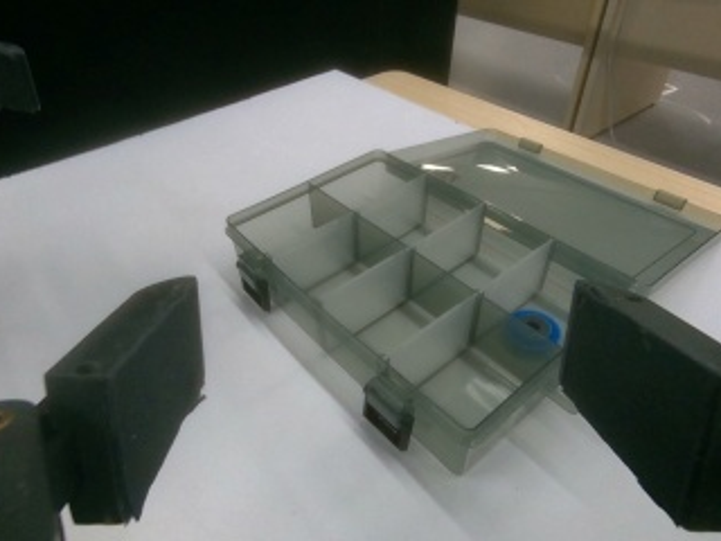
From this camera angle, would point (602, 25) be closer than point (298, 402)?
No

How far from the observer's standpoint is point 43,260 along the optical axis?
33.8 centimetres

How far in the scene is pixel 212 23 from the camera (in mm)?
605

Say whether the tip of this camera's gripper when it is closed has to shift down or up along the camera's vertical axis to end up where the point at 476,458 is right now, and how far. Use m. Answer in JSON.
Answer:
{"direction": "down", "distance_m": 0.075}

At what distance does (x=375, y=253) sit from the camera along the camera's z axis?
305 millimetres

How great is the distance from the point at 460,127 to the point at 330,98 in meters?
0.15

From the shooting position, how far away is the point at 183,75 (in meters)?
0.60

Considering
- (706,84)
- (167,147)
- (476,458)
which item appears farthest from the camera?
(706,84)

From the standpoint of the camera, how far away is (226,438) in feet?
0.76

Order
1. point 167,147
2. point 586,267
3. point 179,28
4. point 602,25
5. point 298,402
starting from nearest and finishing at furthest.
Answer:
1. point 298,402
2. point 586,267
3. point 167,147
4. point 179,28
5. point 602,25

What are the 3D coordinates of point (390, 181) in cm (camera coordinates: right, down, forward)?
(2.2, -6.6, 36.6)

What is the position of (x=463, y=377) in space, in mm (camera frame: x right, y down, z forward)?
(53, 55, 257)

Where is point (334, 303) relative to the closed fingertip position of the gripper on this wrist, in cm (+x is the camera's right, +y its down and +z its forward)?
(-1.7, 1.0, 14.0)

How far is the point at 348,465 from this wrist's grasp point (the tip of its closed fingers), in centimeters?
13.7

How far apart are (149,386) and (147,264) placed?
0.30 metres

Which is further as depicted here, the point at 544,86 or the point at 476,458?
the point at 544,86

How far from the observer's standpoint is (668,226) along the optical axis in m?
0.34

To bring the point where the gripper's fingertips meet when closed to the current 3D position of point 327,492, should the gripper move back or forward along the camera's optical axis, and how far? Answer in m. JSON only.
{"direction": "forward", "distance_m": 0.101}

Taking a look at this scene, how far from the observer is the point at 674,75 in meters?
2.09

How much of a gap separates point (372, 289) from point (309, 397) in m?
0.07

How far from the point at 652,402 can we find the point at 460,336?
18.3 centimetres

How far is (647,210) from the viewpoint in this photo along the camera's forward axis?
0.35m

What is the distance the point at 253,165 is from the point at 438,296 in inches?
9.20

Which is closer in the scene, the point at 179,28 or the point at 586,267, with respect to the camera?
the point at 586,267

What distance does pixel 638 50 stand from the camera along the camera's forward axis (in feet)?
4.67

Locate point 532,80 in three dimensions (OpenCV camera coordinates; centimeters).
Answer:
(74.3, -82.4, 214.7)

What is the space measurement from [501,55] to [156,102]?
2189 millimetres
